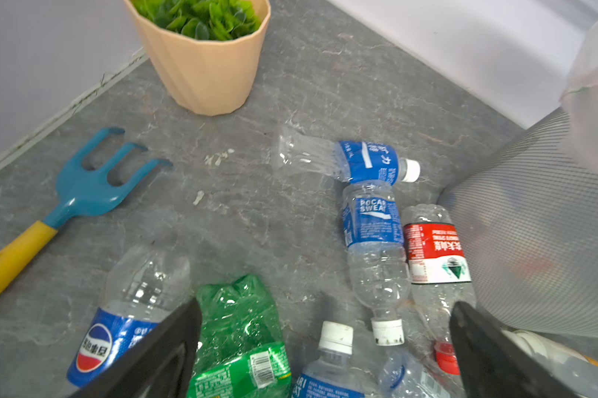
In the gripper's frame of reference, is the white-capped blue-label bottle near (332, 378) up or down from the jaws' axis, and how much? I need it in inches. Roughly is fine. Format: JSON Count down as positive.
Answer:
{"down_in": 6}
The white-capped blue-label bottle near (332, 378) sits on which side of the fingers, left or right? Format: JSON
Answer:
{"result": "right"}
The gripper tips — how far from the crushed green bottle near (239, 316)? I need it in inches. Roughly is fine. Format: JSON
Answer:
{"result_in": 6}
